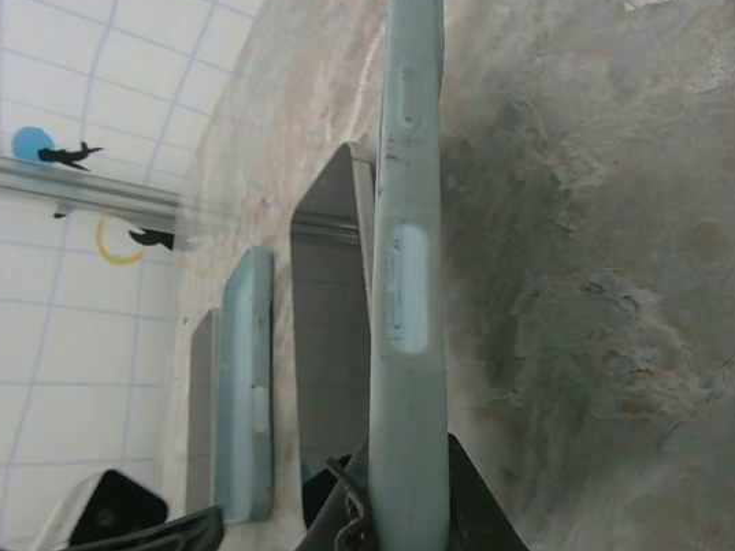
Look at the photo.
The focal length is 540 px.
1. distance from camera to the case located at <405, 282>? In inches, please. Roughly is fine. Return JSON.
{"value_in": 3}
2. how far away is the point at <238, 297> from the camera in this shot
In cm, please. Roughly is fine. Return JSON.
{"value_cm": 36}
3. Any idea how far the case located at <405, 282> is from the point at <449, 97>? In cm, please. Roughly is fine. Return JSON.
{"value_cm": 12}
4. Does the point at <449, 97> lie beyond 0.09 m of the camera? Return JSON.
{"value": true}
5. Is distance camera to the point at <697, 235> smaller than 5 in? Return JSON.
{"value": true}
